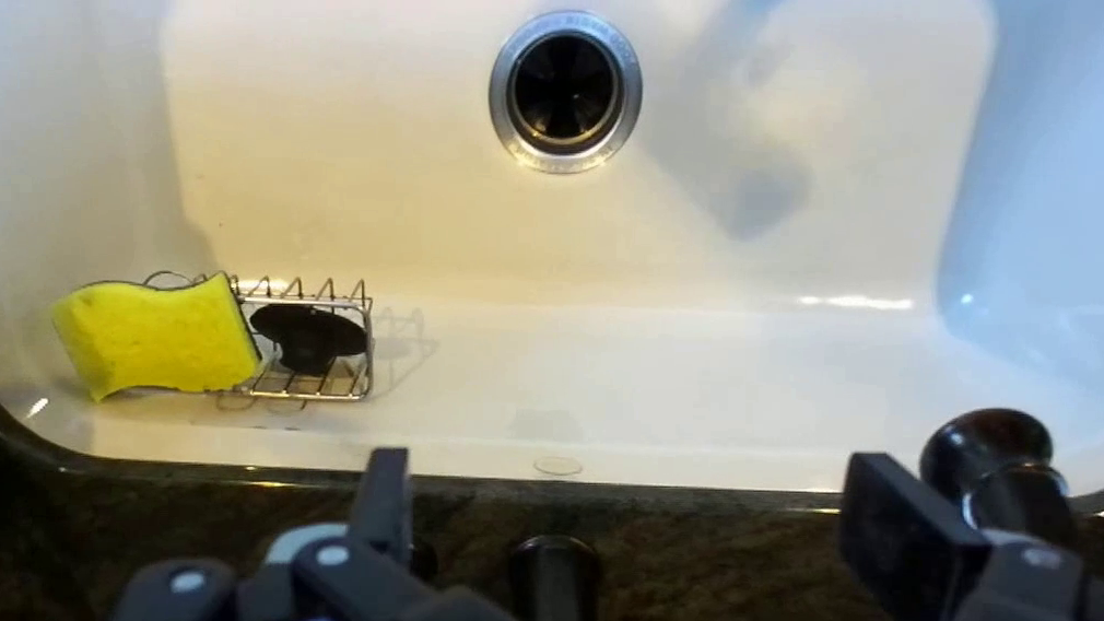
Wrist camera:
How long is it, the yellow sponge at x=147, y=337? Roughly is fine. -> 5 inches.
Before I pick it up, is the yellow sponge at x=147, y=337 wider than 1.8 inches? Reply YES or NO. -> YES.
